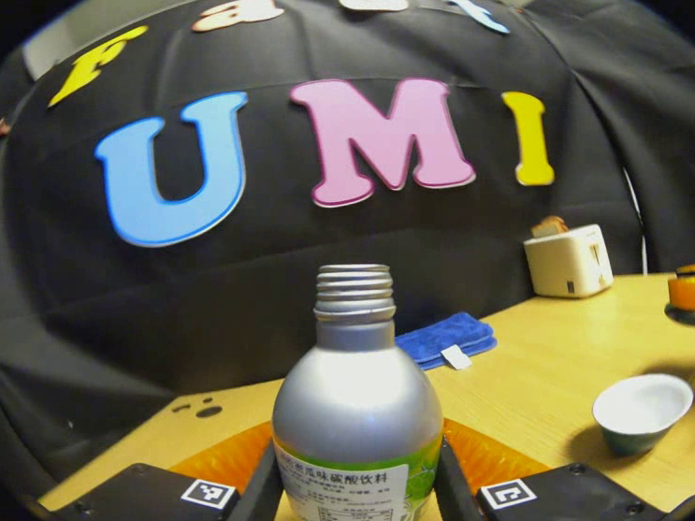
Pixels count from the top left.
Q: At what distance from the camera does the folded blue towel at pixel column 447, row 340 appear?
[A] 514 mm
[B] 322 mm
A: [A]
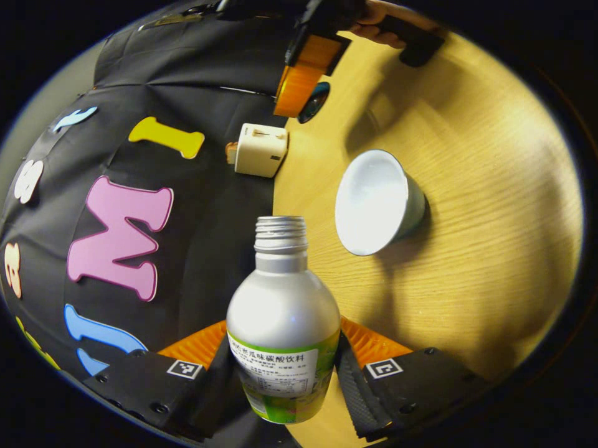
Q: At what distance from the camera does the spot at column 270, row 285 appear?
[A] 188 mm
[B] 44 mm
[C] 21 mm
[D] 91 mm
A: [D]
